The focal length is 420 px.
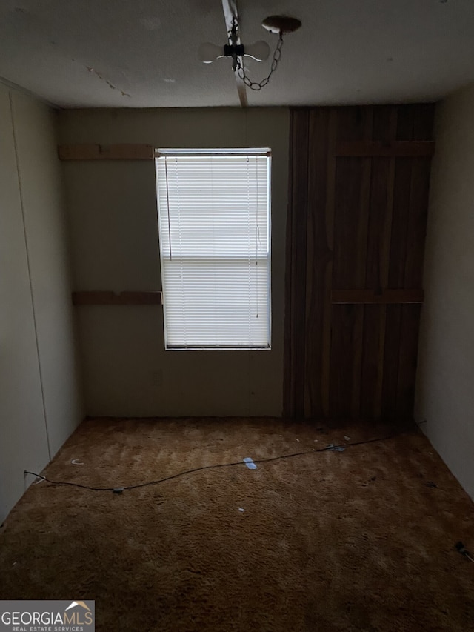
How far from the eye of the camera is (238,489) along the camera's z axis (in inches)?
104

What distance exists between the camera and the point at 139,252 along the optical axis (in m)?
3.33

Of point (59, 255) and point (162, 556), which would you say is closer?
point (162, 556)

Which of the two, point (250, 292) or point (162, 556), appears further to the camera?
point (250, 292)

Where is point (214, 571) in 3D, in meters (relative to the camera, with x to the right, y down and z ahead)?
(-0.11, 1.24, 2.02)

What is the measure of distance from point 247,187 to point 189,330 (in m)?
1.24

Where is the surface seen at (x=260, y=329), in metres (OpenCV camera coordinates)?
(0.19, 0.11, 3.46)

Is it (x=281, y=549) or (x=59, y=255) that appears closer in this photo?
(x=281, y=549)

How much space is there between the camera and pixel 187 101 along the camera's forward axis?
2912mm

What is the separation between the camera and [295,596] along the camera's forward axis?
188 cm

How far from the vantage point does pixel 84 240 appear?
332 cm

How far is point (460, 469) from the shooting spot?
266cm

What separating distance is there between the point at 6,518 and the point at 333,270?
2.73 m

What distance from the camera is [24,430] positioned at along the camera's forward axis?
8.57 ft

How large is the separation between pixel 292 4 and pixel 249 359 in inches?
97.0

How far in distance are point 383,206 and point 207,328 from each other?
5.51ft

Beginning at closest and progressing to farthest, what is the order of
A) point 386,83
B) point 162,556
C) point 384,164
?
point 162,556, point 386,83, point 384,164

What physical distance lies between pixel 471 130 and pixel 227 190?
166 centimetres

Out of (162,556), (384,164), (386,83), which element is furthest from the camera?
(384,164)

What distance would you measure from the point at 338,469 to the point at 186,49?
2.64 metres

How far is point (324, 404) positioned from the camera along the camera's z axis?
354cm

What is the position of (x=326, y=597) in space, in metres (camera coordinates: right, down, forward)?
(0.40, 1.27, 1.87)

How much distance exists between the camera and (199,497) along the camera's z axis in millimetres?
2559
